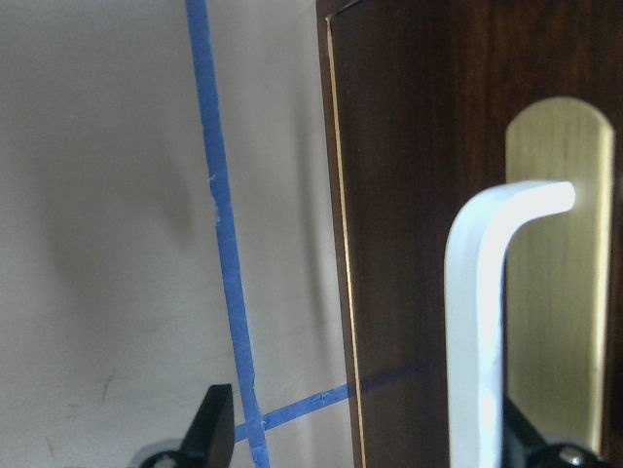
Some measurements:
With depth held fixed, what translation aligns the gripper with the white handle at (476, 323), in inches? Format: JSON Count left and up as positive.
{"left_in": -1.2, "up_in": 1.5}

What is the distance between the camera and the white handle at (476, 323), in inches? Format: JSON
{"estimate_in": 4.6}

